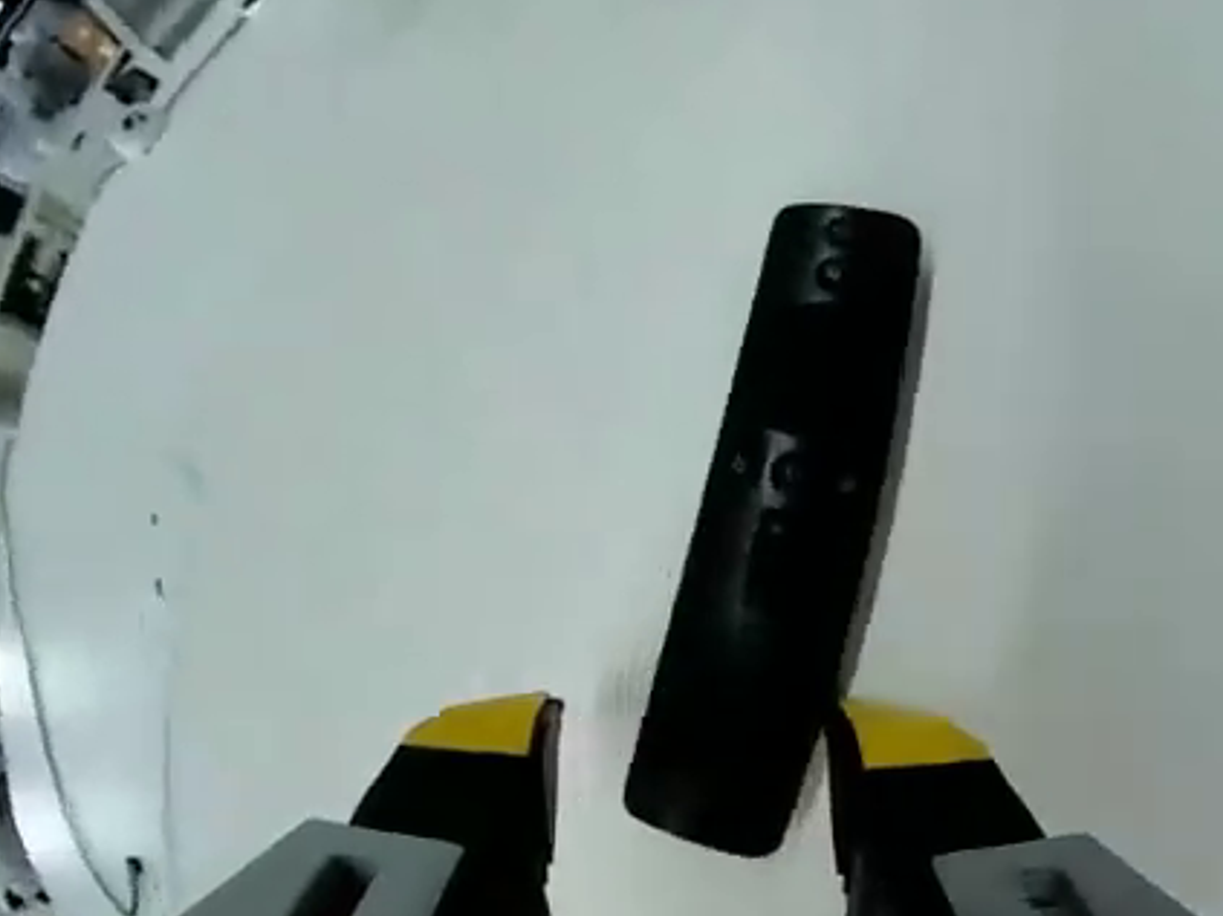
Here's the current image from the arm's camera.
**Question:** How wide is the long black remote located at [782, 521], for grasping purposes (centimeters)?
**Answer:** roughly 4.0 cm

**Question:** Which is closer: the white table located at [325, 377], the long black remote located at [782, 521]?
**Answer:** the long black remote

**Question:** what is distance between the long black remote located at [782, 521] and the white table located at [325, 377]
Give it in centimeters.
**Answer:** roughly 17.0 cm

